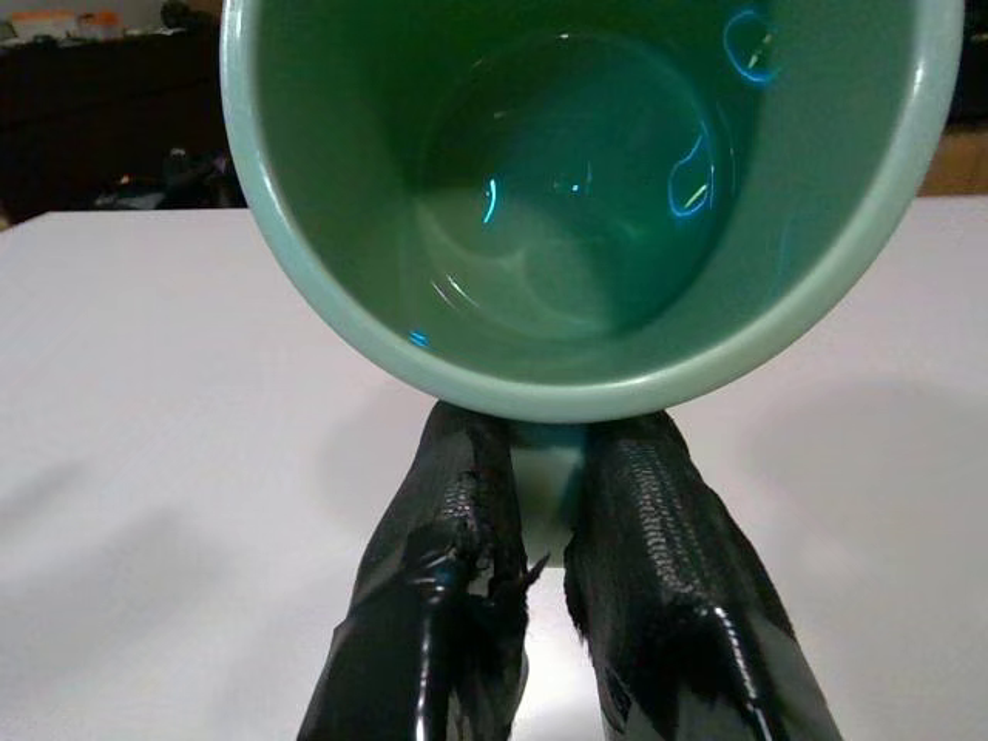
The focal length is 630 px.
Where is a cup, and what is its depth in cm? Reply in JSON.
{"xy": [575, 209], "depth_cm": 13.0}
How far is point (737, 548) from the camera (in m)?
0.062
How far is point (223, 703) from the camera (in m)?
0.208
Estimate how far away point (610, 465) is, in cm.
7.0
